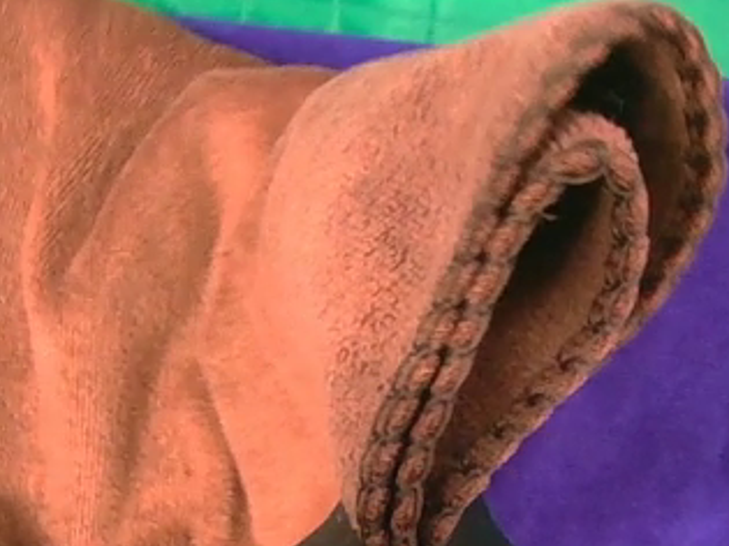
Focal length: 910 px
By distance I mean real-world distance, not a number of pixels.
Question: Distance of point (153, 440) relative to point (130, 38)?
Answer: 93 millimeters

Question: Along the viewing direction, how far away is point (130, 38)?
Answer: 220 millimeters

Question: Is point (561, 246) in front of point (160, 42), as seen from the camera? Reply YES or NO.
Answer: YES

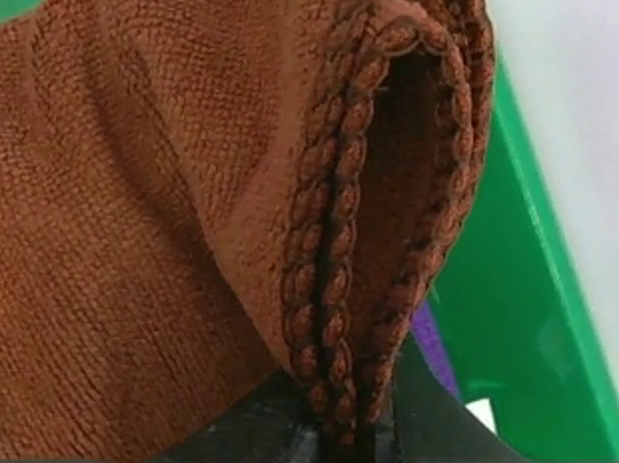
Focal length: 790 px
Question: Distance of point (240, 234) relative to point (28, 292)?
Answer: 45 millimeters

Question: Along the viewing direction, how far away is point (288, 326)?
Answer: 96 millimeters

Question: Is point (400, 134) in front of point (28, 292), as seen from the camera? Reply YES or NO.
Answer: YES

